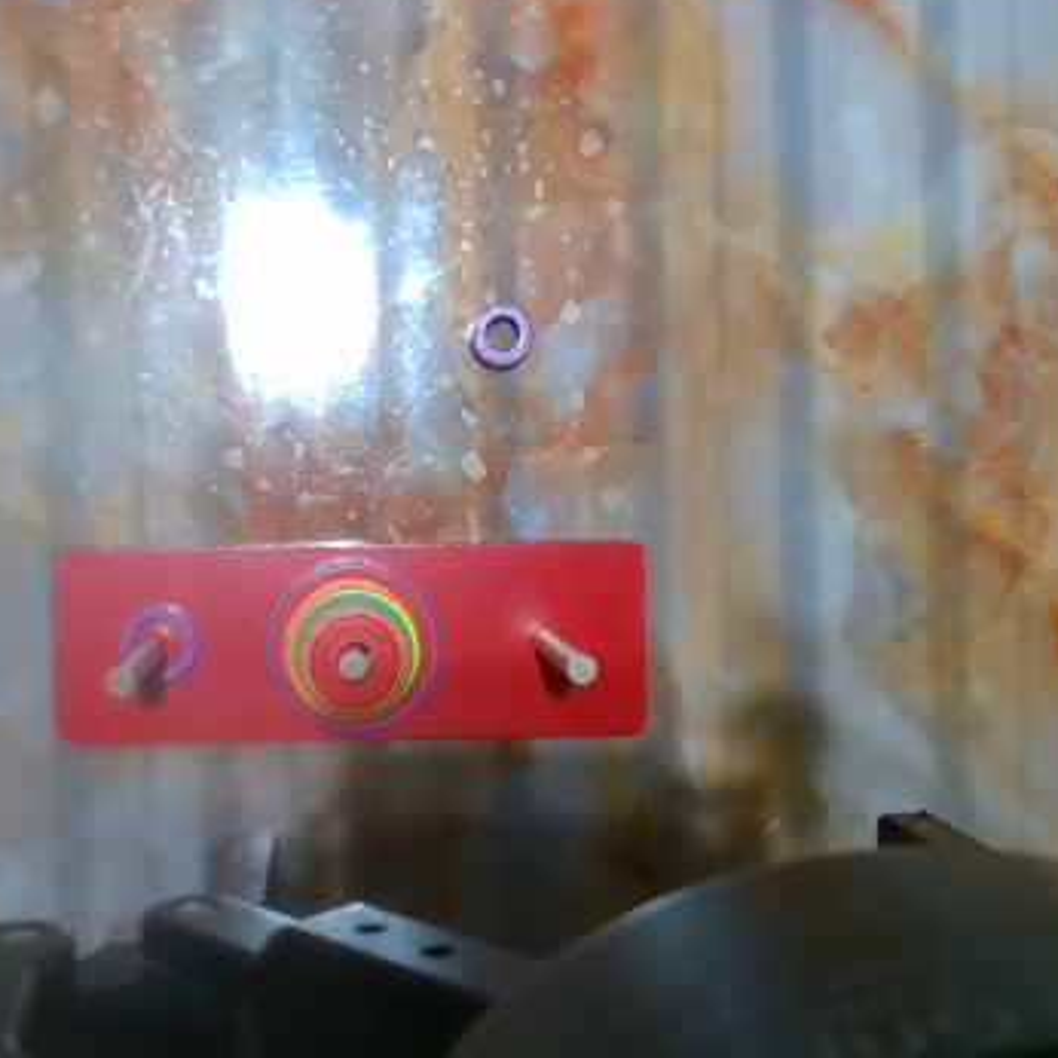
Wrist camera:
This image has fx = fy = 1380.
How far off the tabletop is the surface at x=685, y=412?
roughly 0.0 cm
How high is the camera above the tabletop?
roughly 42.7 cm
